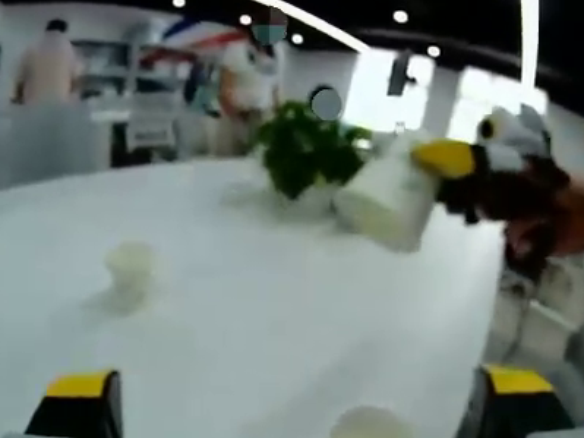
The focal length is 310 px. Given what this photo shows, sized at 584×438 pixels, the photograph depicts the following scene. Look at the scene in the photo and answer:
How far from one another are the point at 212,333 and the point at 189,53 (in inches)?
218.72

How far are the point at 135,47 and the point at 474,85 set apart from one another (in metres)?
5.45

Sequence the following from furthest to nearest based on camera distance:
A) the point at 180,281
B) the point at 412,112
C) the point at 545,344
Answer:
the point at 412,112
the point at 545,344
the point at 180,281

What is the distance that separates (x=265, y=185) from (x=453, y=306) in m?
0.74

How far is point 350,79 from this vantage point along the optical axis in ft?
17.30

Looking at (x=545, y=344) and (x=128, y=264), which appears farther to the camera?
(x=545, y=344)

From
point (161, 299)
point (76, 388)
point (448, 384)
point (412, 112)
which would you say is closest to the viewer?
point (76, 388)

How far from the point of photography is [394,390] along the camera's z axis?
0.35m

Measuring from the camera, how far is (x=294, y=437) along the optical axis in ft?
0.88

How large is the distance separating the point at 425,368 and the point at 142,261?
0.43m

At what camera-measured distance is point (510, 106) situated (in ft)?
12.33

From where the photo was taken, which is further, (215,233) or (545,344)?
(545,344)

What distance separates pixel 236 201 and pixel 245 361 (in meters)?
0.59

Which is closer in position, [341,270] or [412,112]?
[341,270]

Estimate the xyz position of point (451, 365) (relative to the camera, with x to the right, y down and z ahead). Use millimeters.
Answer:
(250, 223, 400)

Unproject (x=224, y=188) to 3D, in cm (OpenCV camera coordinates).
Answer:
(-21.8, -10.1, 99.4)

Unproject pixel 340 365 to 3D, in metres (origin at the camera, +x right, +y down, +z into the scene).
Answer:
(0.065, 0.195, 0.381)

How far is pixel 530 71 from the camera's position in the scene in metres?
3.19

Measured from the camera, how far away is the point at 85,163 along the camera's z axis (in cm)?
91.7

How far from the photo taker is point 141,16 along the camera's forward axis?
3.87 metres

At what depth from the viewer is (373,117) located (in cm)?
516.8

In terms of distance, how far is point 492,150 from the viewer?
20.4cm

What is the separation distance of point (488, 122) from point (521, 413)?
0.29 metres
